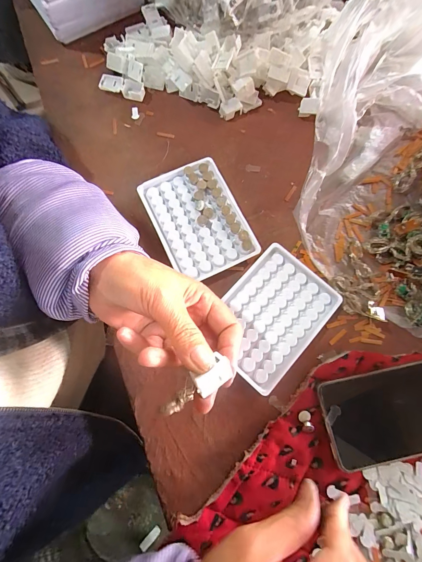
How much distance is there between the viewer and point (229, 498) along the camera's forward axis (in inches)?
9.77

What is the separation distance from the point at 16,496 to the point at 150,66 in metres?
0.450

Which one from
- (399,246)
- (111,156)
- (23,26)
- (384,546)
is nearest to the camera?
(384,546)

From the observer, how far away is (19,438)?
0.208 meters

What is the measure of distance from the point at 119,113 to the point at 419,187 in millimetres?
382

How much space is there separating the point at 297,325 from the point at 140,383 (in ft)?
0.557

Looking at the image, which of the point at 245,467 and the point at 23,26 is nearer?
the point at 245,467

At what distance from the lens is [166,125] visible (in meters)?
0.347

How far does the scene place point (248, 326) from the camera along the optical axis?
0.919 ft

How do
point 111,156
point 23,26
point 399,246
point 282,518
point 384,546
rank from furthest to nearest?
point 23,26 → point 111,156 → point 399,246 → point 384,546 → point 282,518

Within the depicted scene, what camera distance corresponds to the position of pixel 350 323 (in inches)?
11.44

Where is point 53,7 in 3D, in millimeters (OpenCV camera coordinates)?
(-191, -334, 333)

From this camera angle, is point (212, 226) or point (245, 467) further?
point (212, 226)

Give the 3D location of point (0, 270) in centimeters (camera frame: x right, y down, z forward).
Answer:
(-15.5, -0.7, 20.1)

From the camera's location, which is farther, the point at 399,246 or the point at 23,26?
the point at 23,26

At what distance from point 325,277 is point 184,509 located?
0.866 feet

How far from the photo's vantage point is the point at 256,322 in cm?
28.0

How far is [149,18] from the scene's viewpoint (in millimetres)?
364

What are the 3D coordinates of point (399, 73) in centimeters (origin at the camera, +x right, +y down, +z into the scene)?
(20.4, -22.4, 29.5)

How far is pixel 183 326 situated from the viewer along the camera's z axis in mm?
192

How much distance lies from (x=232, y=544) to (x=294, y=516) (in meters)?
0.048

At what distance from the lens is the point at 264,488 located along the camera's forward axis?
0.819 ft

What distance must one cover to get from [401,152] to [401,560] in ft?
1.394
